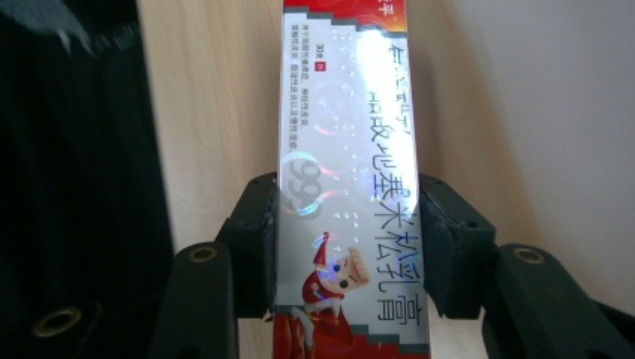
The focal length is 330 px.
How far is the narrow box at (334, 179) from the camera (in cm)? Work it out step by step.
True size ~ 3.8 cm
Edges: (277, 179), (418, 179)
Apparent size = 418 - 277 = 141 px
Distance = focal length * true size / apparent size = 330 * 3.8 / 141 = 8.9 cm
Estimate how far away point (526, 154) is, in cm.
15.5
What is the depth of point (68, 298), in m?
0.197
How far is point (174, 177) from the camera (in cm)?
14.9
